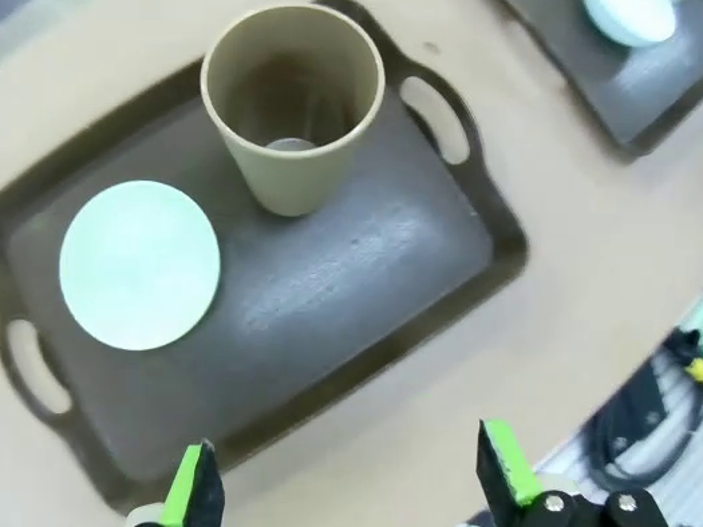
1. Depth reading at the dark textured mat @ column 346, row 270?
14.7 inches
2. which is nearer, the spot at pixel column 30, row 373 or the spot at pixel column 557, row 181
the spot at pixel column 30, row 373
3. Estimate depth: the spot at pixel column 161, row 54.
15.0 inches
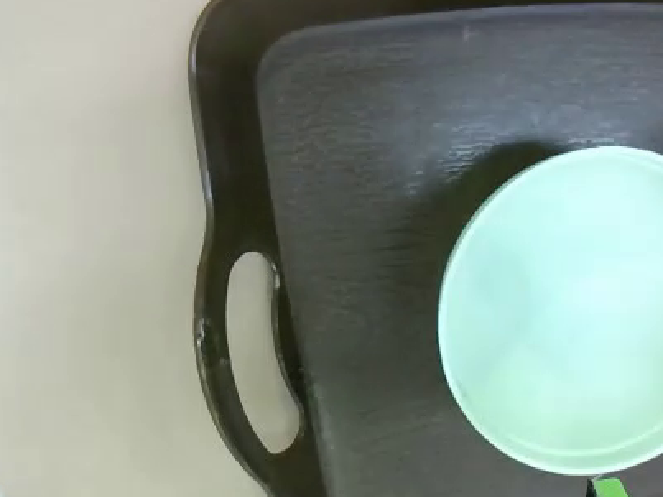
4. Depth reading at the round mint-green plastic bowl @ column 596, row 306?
8.7 inches
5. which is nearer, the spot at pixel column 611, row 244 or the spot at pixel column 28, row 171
the spot at pixel column 611, row 244
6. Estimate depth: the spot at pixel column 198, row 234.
9.6 inches
